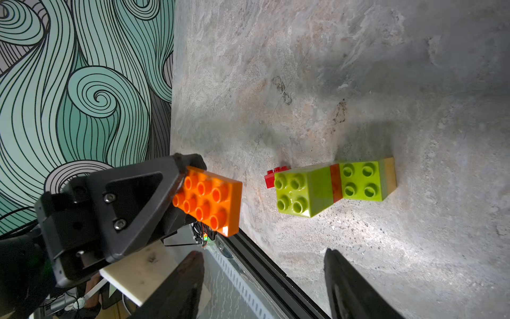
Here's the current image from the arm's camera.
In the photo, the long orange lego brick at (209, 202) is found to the left of the gripper.
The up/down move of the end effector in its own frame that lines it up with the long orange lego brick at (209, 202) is 1 centimetre up.
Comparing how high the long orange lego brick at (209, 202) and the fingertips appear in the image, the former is higher.
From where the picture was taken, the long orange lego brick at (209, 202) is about 12 centimetres away.
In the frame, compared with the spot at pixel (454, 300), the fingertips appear higher.
